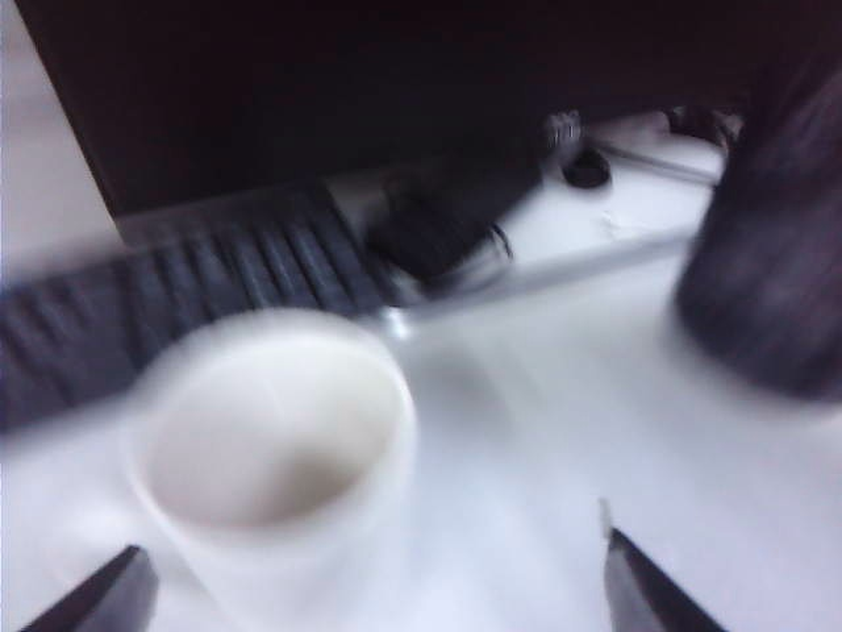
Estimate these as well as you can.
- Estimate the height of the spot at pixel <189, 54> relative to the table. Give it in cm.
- 16.9 cm
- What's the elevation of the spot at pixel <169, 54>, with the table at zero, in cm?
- 17.1 cm
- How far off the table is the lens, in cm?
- 27.5 cm
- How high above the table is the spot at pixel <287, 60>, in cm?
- 16.0 cm
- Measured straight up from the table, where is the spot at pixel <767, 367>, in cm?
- 14.2 cm
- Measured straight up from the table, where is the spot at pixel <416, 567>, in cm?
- 0.0 cm
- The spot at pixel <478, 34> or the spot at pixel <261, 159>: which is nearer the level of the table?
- The spot at pixel <261, 159>
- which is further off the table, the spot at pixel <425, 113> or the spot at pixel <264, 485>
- The spot at pixel <425, 113>
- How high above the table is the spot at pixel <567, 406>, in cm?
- 0.0 cm
